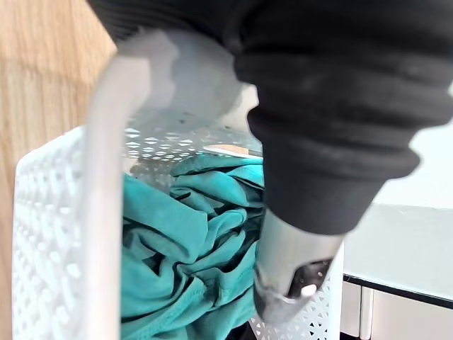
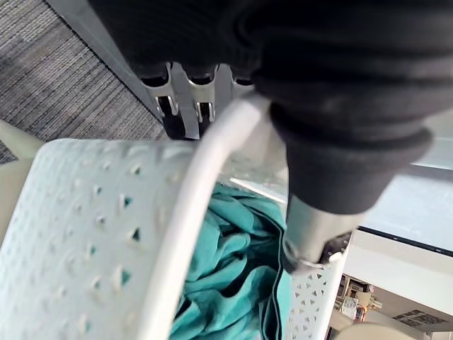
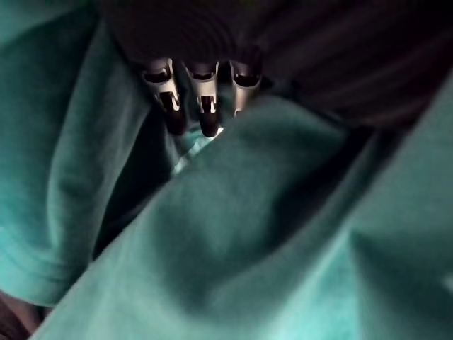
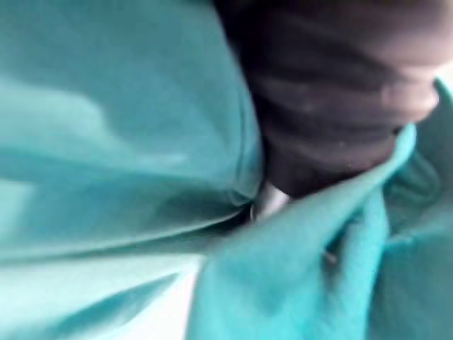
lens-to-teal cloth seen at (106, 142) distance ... 0.053 meters
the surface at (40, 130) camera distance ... 0.050 meters
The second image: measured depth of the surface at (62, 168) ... 0.097 meters
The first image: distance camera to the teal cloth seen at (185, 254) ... 0.135 meters
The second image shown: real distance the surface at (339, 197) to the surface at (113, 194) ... 0.084 meters
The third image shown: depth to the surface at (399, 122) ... 0.054 meters
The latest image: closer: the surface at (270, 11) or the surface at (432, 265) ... The surface at (270, 11)
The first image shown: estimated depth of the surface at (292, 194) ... 0.059 meters
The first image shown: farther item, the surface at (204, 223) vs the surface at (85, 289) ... The surface at (204, 223)
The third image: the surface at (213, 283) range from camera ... 0.053 meters
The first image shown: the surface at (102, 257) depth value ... 0.064 meters
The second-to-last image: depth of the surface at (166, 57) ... 0.056 meters
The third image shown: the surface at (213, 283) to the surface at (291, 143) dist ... 0.043 meters
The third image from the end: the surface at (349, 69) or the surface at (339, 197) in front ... The surface at (349, 69)
